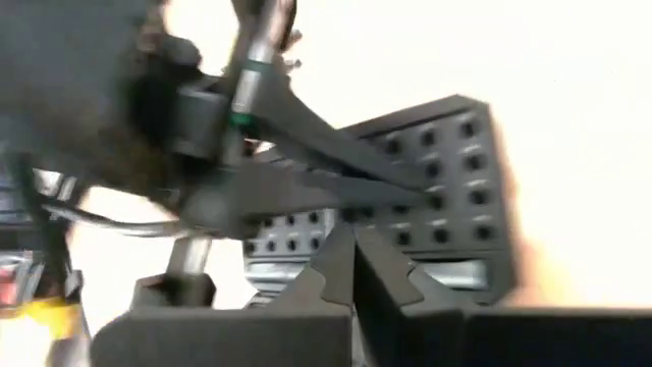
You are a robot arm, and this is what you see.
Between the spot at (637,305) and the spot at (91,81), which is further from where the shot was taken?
spot at (637,305)
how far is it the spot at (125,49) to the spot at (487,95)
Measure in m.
0.147
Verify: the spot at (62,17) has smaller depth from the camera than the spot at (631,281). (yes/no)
Yes.
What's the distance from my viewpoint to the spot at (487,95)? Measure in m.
0.154
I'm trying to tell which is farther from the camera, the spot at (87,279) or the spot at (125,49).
spot at (87,279)
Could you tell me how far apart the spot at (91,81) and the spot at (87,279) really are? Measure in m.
0.475
